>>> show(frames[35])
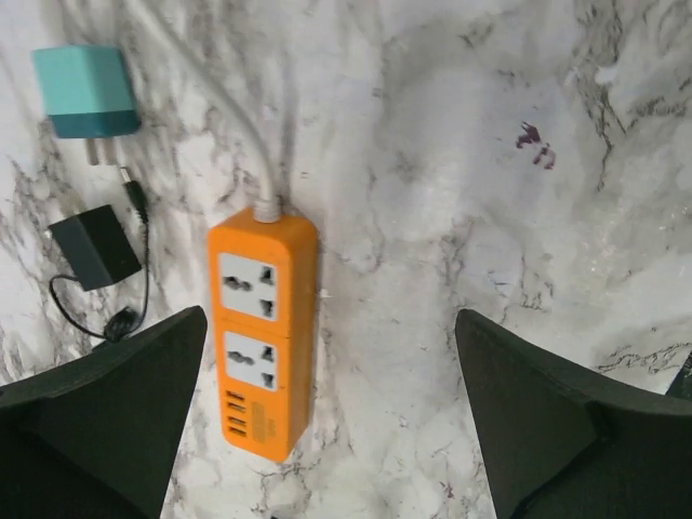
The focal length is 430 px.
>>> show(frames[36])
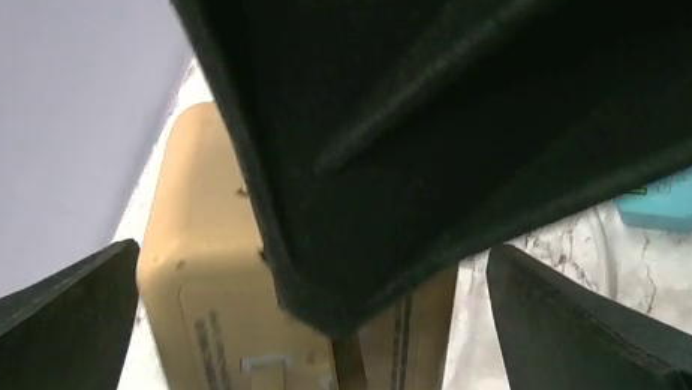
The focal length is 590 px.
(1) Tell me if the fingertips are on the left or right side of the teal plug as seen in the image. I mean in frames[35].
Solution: right
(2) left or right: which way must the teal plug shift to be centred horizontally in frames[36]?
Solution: left
